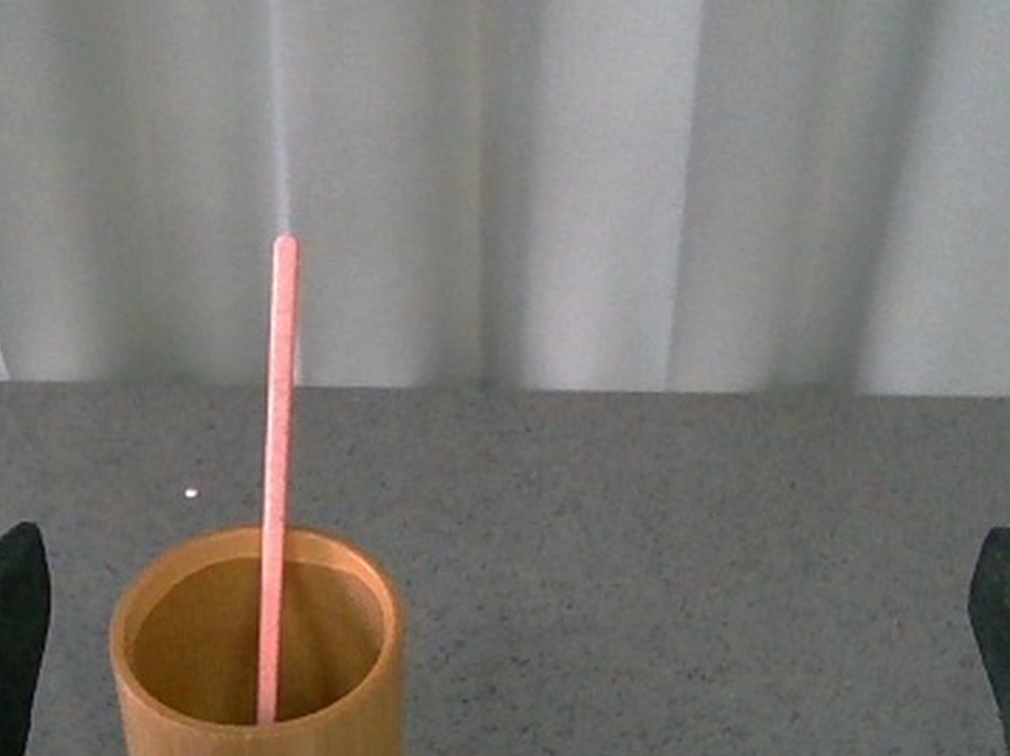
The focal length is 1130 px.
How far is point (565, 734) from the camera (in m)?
0.43
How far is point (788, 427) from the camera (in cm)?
60.5
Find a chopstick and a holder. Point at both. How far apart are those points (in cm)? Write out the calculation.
Chopstick: pixel (277, 464), depth ~ 33.7 cm
Holder: pixel (260, 746), depth ~ 28.1 cm
Offset across the image ~ 6.3 cm
Depth offset = 33.7 - 28.1 = 5.6 cm
Straight-line distance = sqrt(offset across the image**2 + depth offset**2) = sqrt(6.3**2 + 5.6**2) = 8.4 cm
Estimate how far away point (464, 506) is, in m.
0.55
